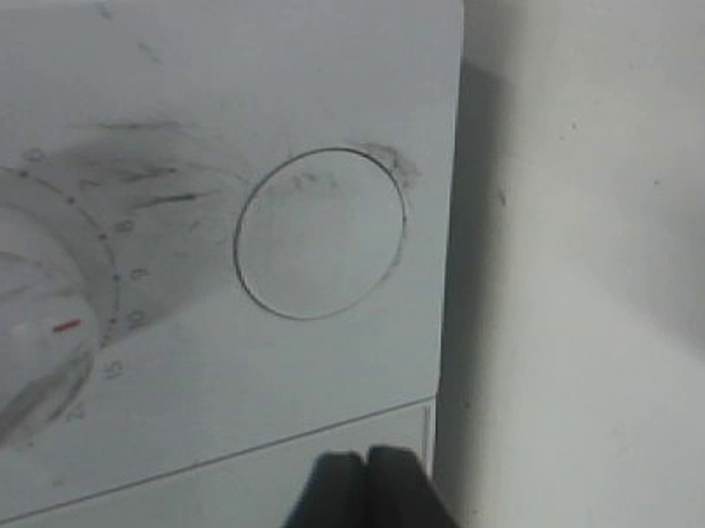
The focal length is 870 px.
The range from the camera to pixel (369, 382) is 18.8 cm.
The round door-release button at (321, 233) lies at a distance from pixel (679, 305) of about 6.5 cm.
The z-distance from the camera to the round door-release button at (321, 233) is 16.6 cm.
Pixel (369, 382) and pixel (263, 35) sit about 7.8 cm from each other.
